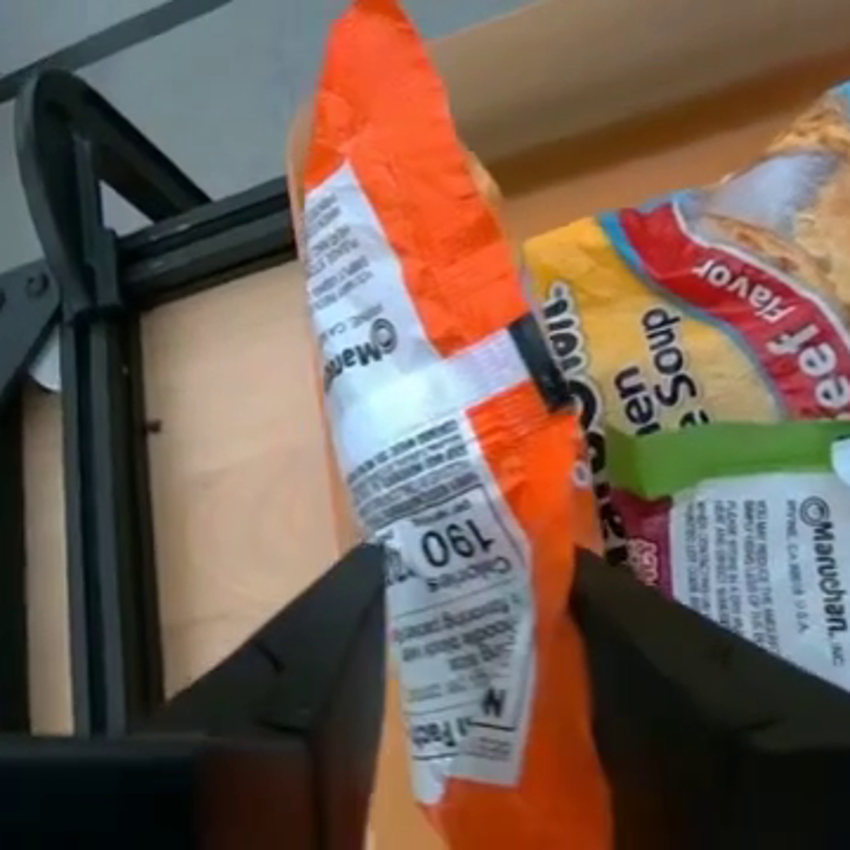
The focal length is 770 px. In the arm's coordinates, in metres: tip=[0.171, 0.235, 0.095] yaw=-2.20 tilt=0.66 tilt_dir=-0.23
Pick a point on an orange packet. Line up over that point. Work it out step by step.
Orange packet: at (416, 376)
Going straight down, the gripper lands at: (457, 565)
Error right in the picture ≈ -0.002 m
Error up in the picture ≈ 0.023 m
Picture right, in the arm's axes = (cos(yaw), sin(yaw)) = (cos(-2.20), sin(-2.20)) = (-0.589, -0.808)
Picture up, in the arm's axes = (-sin(yaw), cos(yaw)) = (0.808, -0.589)
Move = error right × picture right + error up × picture up = -0.002 × (-0.589, -0.808) + 0.023 × (0.808, -0.589) = (0.020, -0.012) m
New position = tip + move = (0.171, 0.235) + (0.020, -0.012) = (0.191, 0.223) m
Distance to move = √(0.020² + (-0.012)²) = 0.023 m
Lined up already (within 0.02 m)? 0.023 ≥ 0.02, so no
